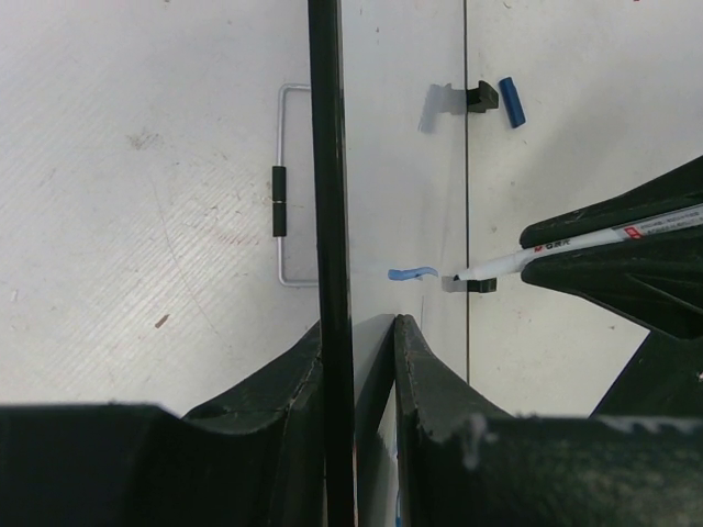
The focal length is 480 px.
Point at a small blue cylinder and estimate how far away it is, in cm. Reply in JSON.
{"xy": [509, 90], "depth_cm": 39.9}
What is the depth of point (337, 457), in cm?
9.9
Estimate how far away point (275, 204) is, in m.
0.36
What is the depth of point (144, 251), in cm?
33.8
